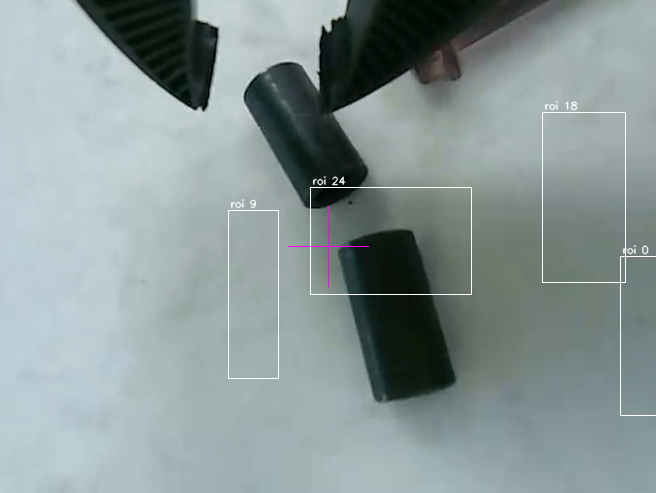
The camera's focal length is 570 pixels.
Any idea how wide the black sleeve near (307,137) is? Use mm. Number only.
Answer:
18
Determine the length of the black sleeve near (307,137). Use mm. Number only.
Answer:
39
